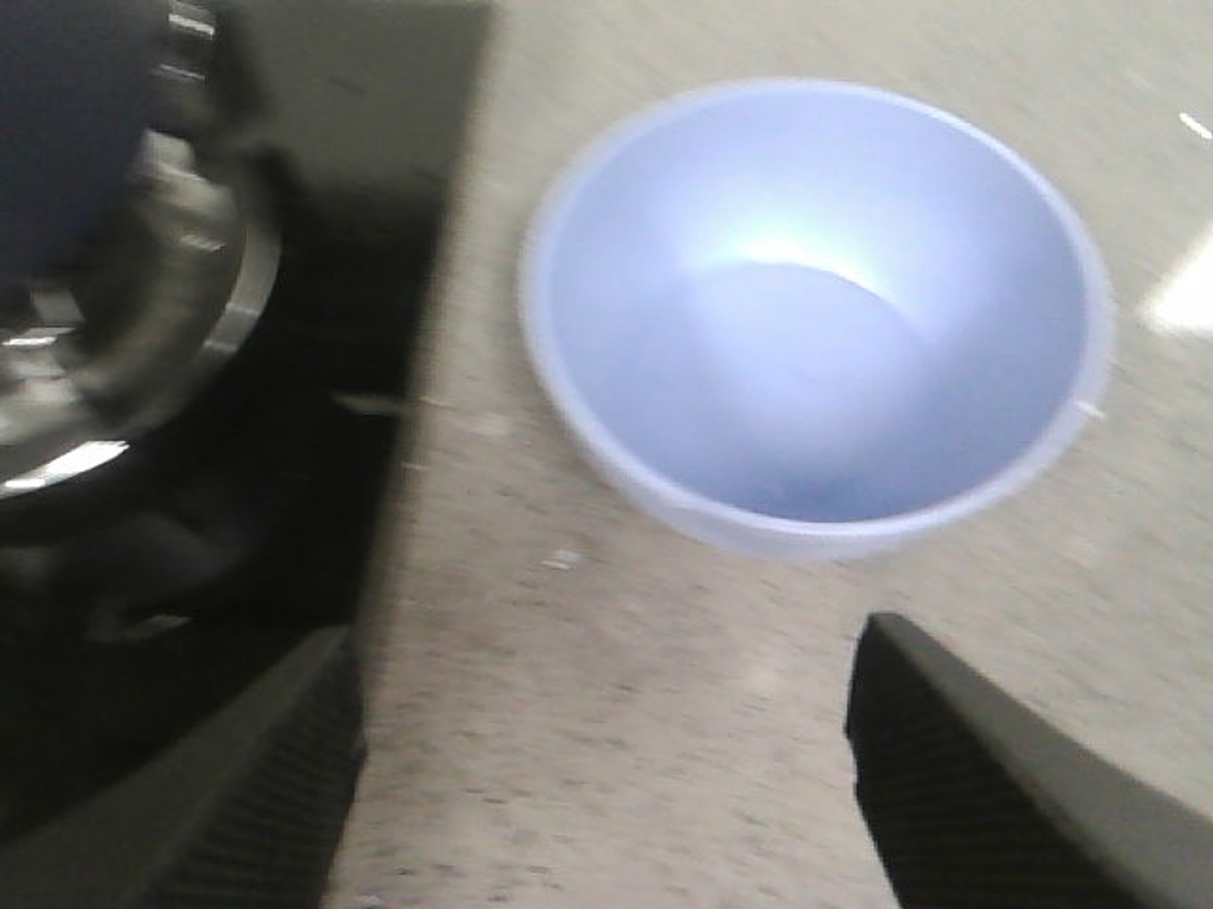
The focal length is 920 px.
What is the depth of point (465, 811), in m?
0.249
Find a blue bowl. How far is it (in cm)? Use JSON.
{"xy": [819, 313], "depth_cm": 31.8}
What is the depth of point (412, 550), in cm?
28.5
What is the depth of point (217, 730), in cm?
8.7
